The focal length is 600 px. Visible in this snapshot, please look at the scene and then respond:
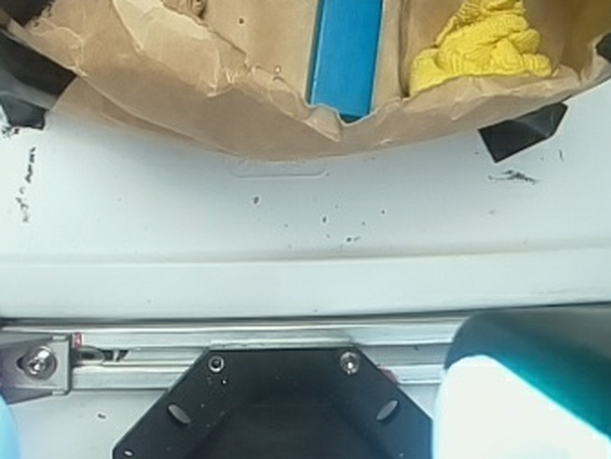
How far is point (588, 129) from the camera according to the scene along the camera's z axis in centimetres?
32.0

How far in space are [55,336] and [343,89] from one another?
0.591ft

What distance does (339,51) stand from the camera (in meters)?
0.284

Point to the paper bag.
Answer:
(194,104)

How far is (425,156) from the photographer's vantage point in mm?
306

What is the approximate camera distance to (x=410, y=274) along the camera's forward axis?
0.999 feet

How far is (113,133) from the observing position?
11.08 inches

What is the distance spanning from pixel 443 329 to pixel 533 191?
0.270 ft

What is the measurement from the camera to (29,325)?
0.279 metres

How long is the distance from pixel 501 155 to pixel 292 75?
109mm

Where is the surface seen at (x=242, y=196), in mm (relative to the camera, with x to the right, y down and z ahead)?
(-30, -15, 292)

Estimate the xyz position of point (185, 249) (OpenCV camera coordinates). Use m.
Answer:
(-0.057, 0.010, 0.288)

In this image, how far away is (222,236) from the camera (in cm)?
29.1

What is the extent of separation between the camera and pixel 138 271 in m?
0.283

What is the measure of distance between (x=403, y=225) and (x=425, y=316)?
4.5cm
